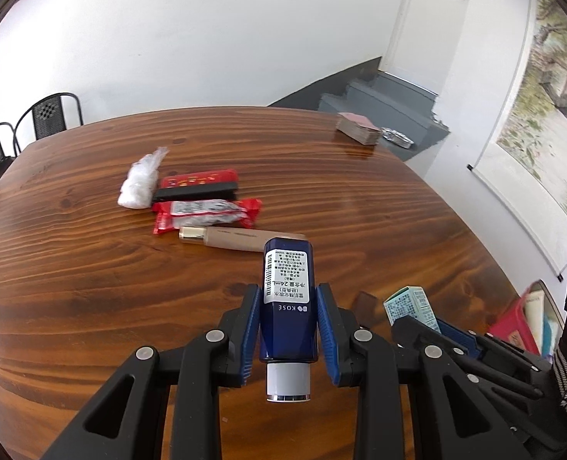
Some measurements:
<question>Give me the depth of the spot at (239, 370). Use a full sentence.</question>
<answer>The camera sees the spot at (239, 370) at a depth of 6.7 cm.</answer>
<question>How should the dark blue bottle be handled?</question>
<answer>Grip it gently but firmly around its sides and keep it steady so it doesn't slip.</answer>
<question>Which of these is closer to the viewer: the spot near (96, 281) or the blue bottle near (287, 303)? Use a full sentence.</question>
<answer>Between the spot near (96, 281) and the blue bottle near (287, 303), the one closer to the camera is the blue bottle.</answer>
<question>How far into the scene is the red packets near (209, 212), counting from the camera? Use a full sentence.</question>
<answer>From the lens, the red packets near (209, 212) are about 22.5 cm away.</answer>
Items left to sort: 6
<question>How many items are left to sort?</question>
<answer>6 items</answer>
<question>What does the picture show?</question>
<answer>A black robot gripper has a dark blue bottle between its fingers above a brown wooden table with red packets and other small items on it.</answer>
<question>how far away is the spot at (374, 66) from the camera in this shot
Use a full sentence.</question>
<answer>In this image, the depth of the spot at (374, 66) is roughly 155.9 cm.</answer>
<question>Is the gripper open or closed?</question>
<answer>The gripper is partly open, with its two fingers on either side of a dark blue bottle.</answer>
